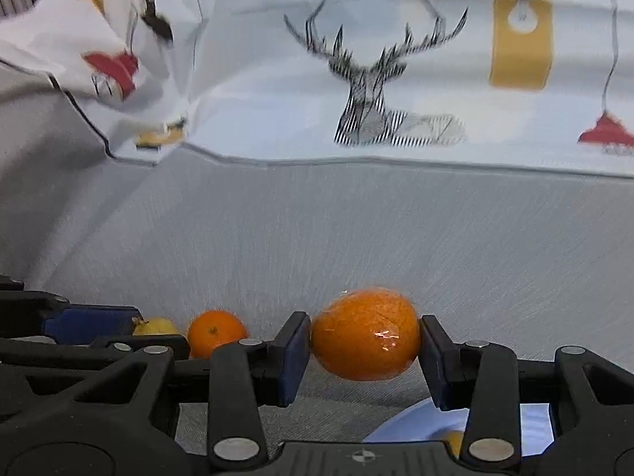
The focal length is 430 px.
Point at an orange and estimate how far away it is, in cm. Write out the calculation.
Position in the image: (367, 336)
Opposite edges: (365, 289), (365, 380)
Apparent size = 380 - 289 = 91 px
True size: about 3.0 cm
Distance from the camera = focal length * true size / apparent size = 430 * 3.0 / 91 = 14.2 cm
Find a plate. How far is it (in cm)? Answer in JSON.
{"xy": [421, 420], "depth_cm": 20.9}
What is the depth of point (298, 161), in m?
0.39
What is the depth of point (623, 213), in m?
0.31
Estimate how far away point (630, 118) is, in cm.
39.0
